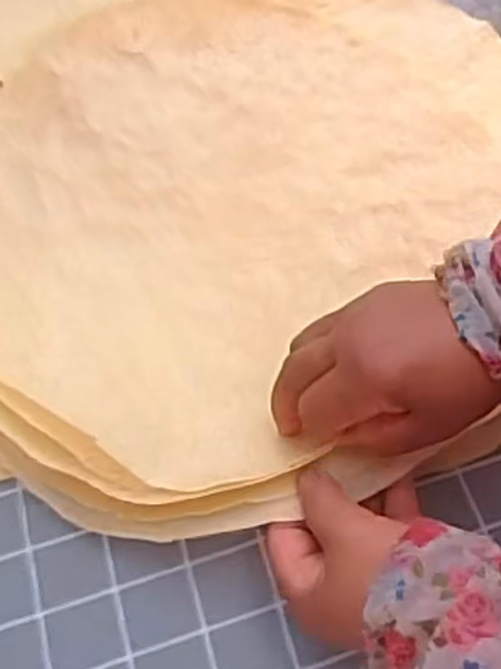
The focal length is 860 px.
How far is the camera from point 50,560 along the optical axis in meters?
0.47

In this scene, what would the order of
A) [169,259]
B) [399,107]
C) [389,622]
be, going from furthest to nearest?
[399,107] → [169,259] → [389,622]

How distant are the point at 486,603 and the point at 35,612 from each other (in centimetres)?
23.9

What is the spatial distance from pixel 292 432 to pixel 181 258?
0.449 ft

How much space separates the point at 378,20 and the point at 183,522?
39.5 cm

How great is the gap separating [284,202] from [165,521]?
216 millimetres

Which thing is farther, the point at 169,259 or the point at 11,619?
the point at 169,259

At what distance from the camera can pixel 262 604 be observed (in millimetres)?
457

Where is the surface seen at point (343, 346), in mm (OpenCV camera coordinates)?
(44, 6, 401)

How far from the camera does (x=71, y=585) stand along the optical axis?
0.47m

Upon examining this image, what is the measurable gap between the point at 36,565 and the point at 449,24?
46.6 cm

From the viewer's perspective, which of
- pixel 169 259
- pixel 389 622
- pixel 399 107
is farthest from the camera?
pixel 399 107

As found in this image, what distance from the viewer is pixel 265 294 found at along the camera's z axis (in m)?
0.52

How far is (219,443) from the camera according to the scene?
461 millimetres

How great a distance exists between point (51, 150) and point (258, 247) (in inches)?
5.92

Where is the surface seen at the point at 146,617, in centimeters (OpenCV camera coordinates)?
(-5.3, 14.6, 45.8)

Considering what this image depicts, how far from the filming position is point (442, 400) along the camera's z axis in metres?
0.38

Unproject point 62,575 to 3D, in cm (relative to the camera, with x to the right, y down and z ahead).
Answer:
(-9.8, 12.7, 47.0)

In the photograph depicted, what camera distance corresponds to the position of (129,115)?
567mm

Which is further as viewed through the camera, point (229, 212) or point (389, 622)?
point (229, 212)

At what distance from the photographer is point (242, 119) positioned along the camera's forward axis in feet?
1.87

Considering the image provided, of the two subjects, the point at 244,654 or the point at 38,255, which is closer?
the point at 244,654

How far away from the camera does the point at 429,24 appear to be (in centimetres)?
62.5
